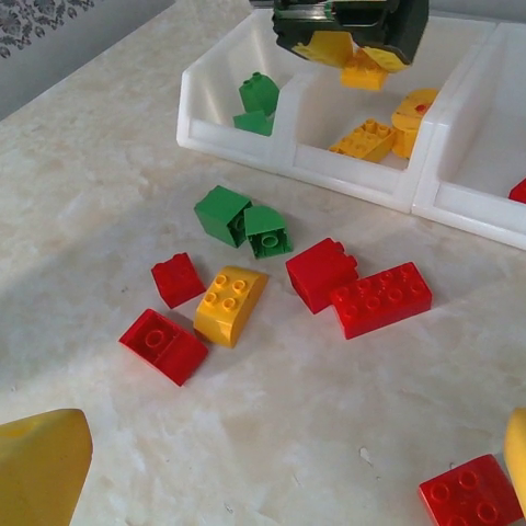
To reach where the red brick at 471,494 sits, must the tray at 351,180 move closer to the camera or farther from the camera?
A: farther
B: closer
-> B: closer
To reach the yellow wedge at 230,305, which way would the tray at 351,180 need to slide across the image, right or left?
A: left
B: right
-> A: left
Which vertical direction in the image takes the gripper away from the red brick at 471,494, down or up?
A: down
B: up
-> B: up
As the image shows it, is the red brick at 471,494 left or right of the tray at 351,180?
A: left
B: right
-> B: right
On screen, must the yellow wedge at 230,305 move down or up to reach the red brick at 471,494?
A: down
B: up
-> A: down
